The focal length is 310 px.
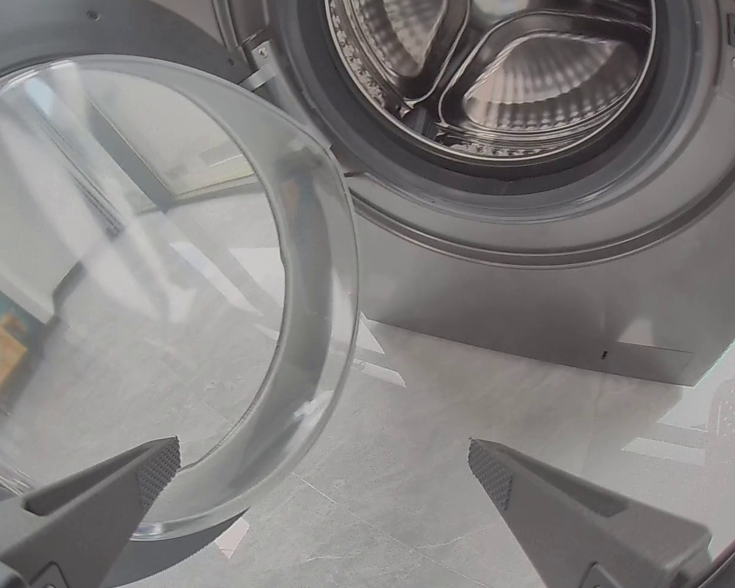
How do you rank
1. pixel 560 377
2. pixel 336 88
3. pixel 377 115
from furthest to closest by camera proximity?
pixel 560 377 > pixel 377 115 > pixel 336 88

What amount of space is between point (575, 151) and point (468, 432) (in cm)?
39.8

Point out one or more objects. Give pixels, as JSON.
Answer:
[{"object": "door glass", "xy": [98, 281]}]

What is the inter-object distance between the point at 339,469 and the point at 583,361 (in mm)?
415

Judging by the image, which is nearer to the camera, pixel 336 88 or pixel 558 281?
pixel 336 88

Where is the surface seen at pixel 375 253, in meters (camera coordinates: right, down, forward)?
(0.011, -0.055, 0.423)

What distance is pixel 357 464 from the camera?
18.96 inches

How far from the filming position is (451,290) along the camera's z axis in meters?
0.420

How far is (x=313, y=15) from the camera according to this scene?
0.201 metres

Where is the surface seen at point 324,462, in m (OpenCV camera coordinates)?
(-0.068, 0.296, 0.503)

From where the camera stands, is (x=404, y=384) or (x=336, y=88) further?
(x=404, y=384)

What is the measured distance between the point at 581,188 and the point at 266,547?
2.141 feet

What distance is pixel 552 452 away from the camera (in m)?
0.389

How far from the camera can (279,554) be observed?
1.358 feet

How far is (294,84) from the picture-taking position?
235 millimetres

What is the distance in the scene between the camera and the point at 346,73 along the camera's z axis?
0.886 feet

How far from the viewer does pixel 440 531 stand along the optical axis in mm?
377

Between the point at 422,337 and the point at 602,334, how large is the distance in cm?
30.9
